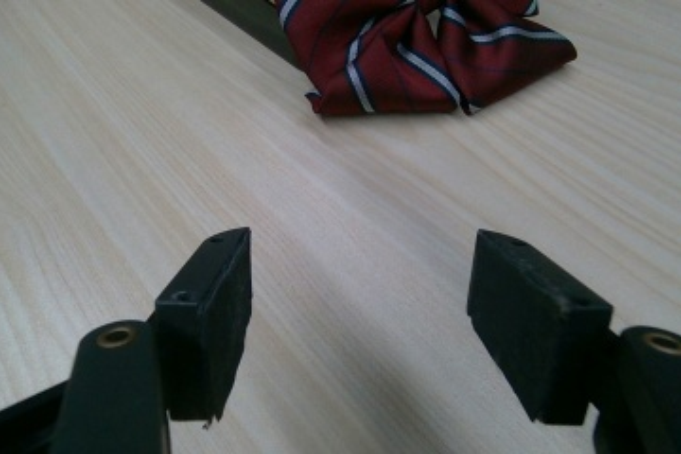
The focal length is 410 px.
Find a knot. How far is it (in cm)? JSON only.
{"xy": [384, 65], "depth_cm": 18.4}
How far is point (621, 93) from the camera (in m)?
0.203
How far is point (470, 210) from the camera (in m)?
0.173
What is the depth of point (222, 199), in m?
0.181
